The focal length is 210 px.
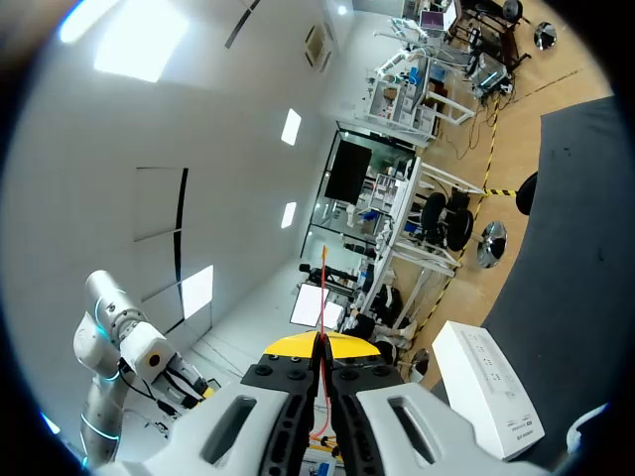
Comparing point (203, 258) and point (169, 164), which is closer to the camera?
point (169, 164)

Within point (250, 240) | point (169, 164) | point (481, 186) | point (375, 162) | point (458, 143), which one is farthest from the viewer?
point (375, 162)

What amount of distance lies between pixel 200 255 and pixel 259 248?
5.511ft

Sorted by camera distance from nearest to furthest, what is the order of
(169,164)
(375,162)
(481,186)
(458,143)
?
(169,164) → (481,186) → (458,143) → (375,162)

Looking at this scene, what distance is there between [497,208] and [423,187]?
98.93 inches

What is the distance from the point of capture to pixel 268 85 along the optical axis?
2067mm

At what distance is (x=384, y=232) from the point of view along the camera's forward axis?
1765 mm

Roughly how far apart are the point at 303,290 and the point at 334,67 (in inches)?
182.85

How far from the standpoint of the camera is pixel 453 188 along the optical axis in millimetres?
2047

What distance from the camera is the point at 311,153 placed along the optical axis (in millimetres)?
4560

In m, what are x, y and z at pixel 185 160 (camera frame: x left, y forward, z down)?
(1.224, 1.459, -0.734)

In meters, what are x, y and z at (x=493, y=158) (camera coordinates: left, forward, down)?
(-1.591, 1.339, -0.788)

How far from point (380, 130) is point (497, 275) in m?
4.069

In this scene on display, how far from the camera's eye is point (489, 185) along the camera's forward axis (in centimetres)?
138.9

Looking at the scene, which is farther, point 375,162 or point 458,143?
point 375,162

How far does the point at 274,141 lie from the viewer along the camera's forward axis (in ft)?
9.510

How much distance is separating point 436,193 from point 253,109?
2.215 meters

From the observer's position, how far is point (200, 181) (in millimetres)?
1791

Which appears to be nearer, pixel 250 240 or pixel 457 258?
pixel 457 258

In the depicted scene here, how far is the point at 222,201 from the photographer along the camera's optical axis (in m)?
2.302

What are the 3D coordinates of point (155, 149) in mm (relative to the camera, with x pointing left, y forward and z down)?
(1280, 1092, -715)

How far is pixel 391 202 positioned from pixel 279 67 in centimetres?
233.6

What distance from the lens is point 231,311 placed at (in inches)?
133.23
